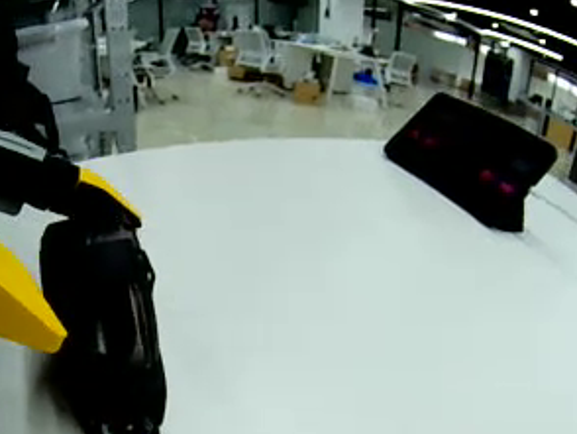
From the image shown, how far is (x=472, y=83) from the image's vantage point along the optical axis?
5310 mm

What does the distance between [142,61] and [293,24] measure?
2.420 metres

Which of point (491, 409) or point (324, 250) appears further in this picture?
point (324, 250)

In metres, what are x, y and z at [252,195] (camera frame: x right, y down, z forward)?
(-0.036, -0.022, 0.426)

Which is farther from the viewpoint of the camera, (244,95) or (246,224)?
(244,95)

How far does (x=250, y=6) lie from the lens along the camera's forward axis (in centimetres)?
560.8

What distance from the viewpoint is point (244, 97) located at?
13.105 ft

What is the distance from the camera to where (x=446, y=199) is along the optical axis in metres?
0.503

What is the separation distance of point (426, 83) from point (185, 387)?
6062 mm

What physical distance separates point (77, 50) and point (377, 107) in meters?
3.701

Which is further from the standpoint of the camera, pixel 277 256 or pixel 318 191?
pixel 318 191

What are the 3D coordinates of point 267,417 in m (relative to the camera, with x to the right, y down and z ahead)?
(-0.007, 0.096, 0.185)

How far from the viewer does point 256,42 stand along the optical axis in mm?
4733

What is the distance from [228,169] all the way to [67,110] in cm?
90.1

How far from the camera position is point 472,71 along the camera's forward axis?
5.274m

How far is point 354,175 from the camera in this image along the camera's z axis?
0.516m

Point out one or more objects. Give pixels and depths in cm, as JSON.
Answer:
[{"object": "tape measure", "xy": [114, 315], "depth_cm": 16.2}]

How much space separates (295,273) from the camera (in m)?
0.306
